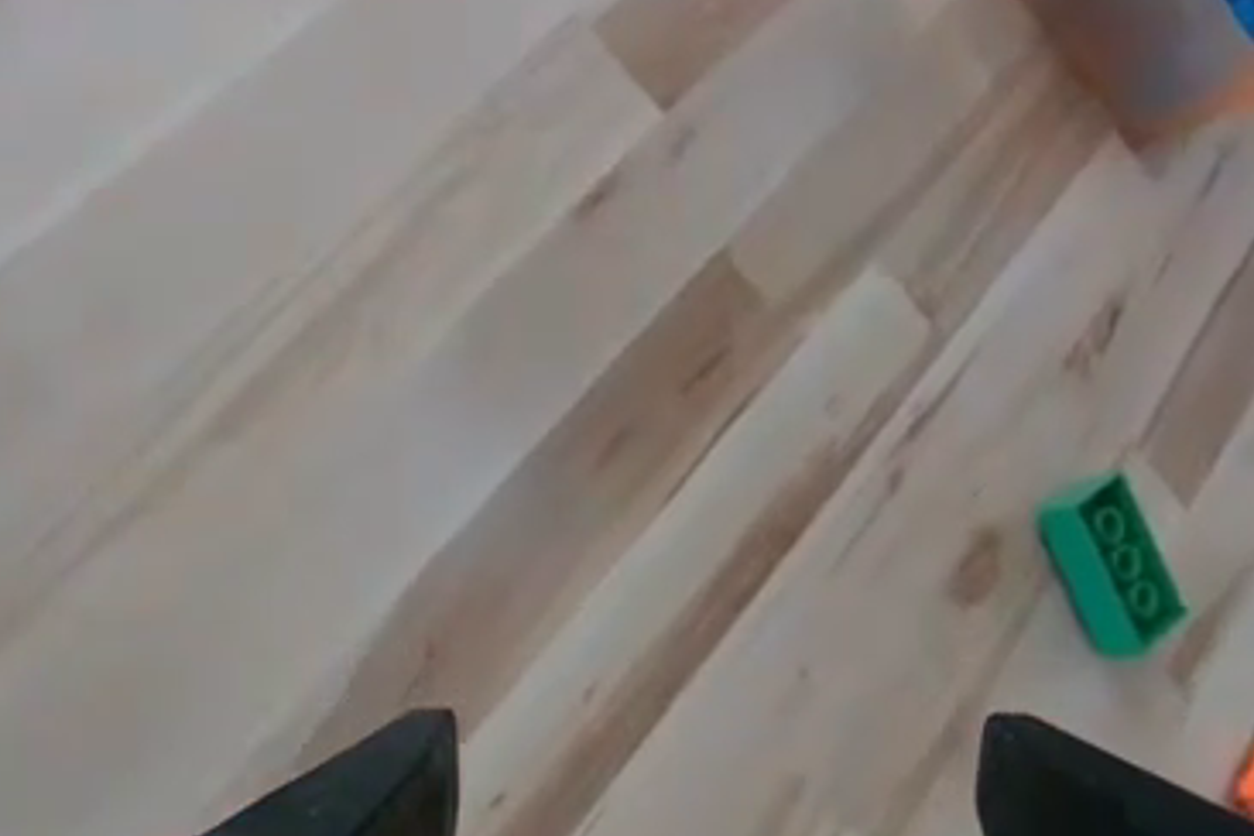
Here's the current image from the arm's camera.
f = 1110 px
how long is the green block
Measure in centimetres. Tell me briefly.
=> The longest visible dimension of the green block is 7.2 cm.
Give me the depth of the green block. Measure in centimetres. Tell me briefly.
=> From the lens, the green block is about 41.8 cm away.
